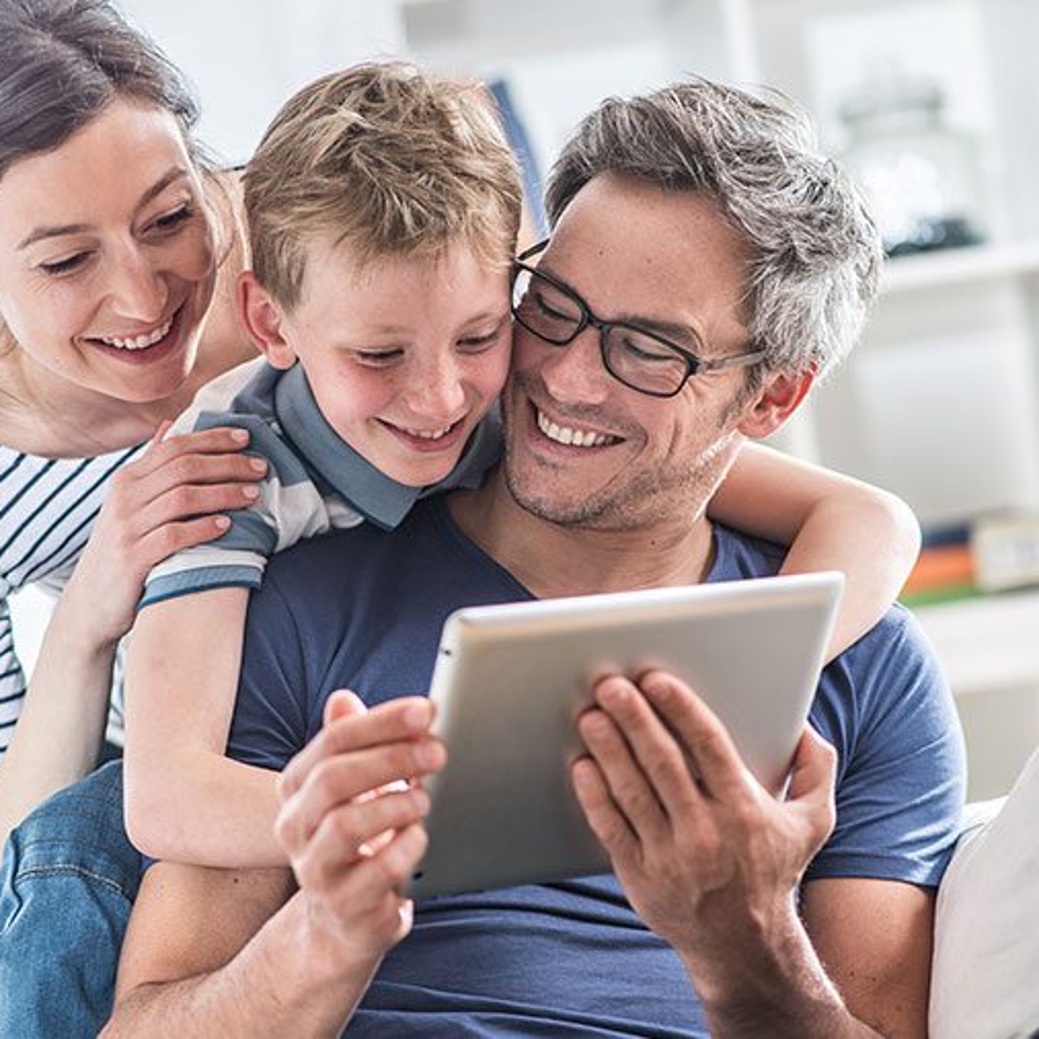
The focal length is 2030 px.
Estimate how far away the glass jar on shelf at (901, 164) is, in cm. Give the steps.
Edge pixels: (878, 74), (956, 249)
Physical span ≈ 34.8 cm
Span in the image = √((956 - 878)² + (249 - 74)²) = 192 px
Depth = focal length × physical span / span in the image = 2030 × 34.8 / 192 = 367.9 cm
